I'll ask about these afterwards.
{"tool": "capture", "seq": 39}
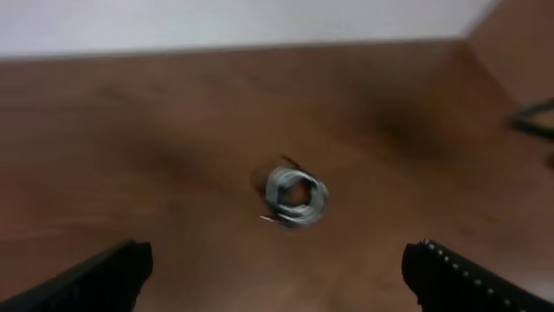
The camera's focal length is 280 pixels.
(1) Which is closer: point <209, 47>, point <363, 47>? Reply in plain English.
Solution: It's point <209, 47>.
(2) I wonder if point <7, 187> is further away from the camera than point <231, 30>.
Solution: No.
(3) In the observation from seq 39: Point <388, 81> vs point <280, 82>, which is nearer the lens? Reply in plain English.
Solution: Closer: point <280, 82>
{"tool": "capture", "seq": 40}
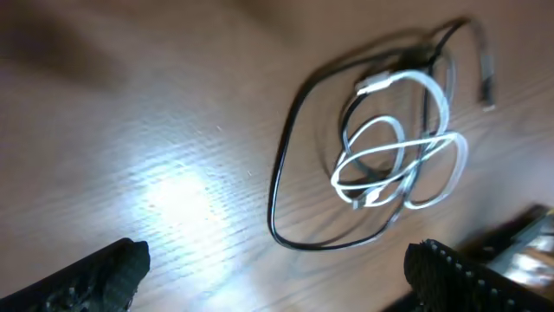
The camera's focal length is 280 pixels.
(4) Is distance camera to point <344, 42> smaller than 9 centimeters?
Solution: No.
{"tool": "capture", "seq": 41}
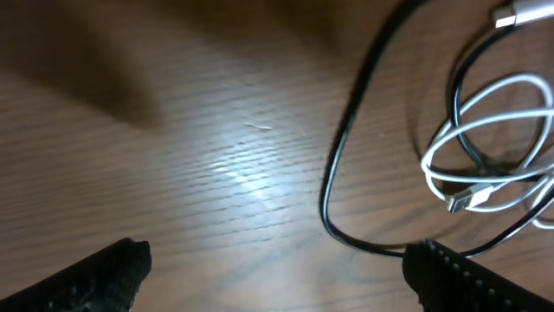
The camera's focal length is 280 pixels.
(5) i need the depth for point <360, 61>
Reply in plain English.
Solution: Roughly 12.5 centimeters from the viewpoint.
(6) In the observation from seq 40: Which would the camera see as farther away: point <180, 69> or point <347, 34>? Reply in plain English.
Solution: point <347, 34>
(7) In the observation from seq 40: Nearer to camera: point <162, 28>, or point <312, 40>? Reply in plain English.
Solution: It looks like point <162, 28> is nearer.
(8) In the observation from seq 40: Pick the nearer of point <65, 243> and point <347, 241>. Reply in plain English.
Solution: The nearer one is point <65, 243>.
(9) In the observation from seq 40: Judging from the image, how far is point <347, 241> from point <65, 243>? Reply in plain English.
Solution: About 22.1 centimeters apart.
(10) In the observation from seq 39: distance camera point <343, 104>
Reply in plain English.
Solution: Depth: 66.1 centimeters.
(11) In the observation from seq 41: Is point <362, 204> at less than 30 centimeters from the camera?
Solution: Yes.
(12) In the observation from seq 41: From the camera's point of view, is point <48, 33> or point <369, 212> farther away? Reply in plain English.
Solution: Point <369, 212>, it's more distant.
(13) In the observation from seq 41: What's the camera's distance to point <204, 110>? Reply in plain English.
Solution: Looks like 12.5 centimeters.
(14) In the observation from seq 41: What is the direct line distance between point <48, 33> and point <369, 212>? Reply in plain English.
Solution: Straight line: 17.3 centimeters.
